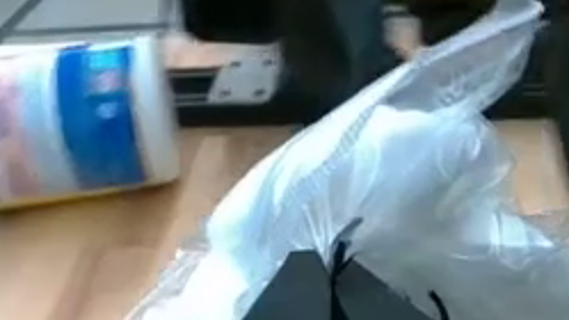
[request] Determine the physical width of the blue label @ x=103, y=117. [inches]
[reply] about 1.9 inches
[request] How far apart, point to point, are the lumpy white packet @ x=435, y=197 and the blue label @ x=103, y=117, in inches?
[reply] about 15.6 inches
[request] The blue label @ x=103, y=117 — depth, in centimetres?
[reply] about 48.6 centimetres
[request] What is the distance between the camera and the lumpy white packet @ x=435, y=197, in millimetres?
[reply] about 110 millimetres
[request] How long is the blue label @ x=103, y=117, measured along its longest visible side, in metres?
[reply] about 0.094 metres
